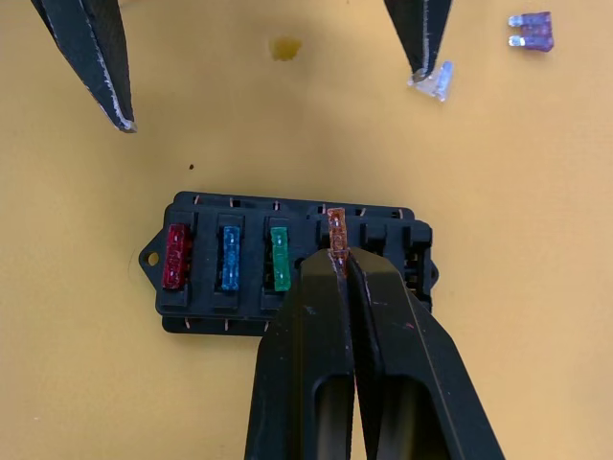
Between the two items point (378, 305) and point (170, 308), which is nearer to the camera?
point (378, 305)

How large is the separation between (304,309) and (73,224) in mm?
112

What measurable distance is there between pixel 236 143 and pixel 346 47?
0.064 meters

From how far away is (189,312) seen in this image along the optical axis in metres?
0.119

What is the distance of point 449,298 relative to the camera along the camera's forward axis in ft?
0.511

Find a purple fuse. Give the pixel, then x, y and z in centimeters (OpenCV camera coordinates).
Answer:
[533, 30], at (10.6, -9.3, 17.2)

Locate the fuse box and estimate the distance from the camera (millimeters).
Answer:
(255, 261), 123 millimeters

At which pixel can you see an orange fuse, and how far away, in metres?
[335,227], 0.113 metres

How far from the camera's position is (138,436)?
5.24 inches

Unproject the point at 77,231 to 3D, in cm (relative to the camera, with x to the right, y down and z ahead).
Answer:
(-8.5, 0.1, 13.8)

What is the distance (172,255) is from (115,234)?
4.1 cm

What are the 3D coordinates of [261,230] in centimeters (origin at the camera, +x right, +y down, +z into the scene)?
(-1.5, 0.0, 12.5)

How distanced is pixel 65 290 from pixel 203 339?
5.3cm

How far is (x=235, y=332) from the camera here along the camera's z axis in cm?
13.4

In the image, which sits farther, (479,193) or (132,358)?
(479,193)

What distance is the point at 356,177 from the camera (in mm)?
156

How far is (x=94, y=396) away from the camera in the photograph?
0.436 ft

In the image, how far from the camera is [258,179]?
15.1 cm

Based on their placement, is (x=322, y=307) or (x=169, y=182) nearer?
(x=322, y=307)

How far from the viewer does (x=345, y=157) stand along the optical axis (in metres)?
0.156
